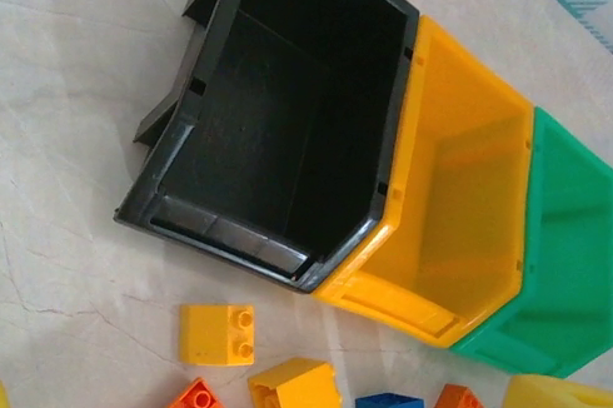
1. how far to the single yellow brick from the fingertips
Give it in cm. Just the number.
16.9
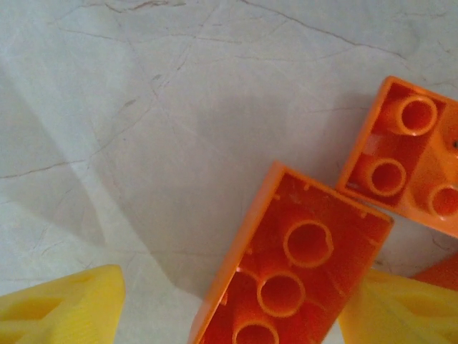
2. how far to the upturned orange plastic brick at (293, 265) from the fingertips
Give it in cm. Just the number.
2.7
